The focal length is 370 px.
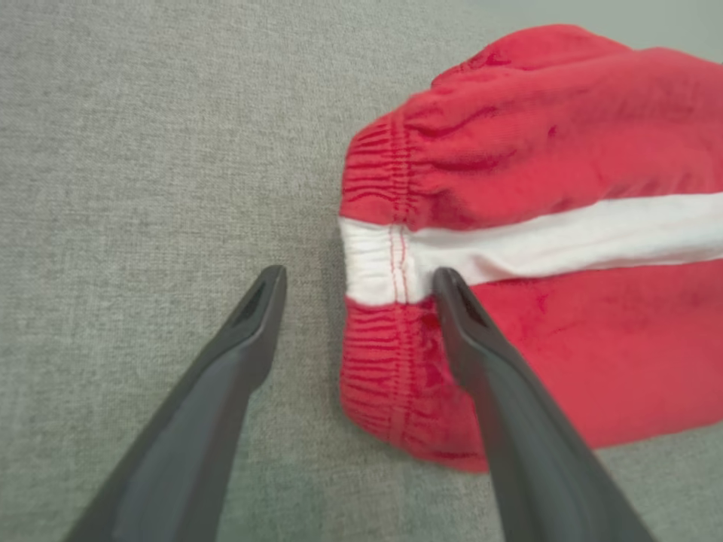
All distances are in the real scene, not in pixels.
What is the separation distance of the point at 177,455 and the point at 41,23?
17.7cm

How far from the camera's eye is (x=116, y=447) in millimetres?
86

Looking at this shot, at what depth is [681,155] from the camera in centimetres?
12.6

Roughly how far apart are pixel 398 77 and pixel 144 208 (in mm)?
143

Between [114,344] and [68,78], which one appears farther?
[68,78]

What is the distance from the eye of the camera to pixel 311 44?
0.589 ft

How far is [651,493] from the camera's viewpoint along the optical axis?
0.14m

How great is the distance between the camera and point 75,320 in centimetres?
9.3

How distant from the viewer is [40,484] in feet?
0.26

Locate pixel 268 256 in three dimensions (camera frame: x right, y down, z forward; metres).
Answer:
(-0.030, -0.005, 0.119)

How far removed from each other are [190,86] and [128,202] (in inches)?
2.37

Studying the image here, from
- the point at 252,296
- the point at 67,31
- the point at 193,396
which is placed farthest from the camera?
the point at 67,31

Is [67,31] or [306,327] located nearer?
[306,327]

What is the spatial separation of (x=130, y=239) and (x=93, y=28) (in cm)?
10.4

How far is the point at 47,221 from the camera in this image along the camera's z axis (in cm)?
10.1

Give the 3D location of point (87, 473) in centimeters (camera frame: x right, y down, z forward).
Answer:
(-6.4, 4.8, 8.2)

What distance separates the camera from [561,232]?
0.12 metres
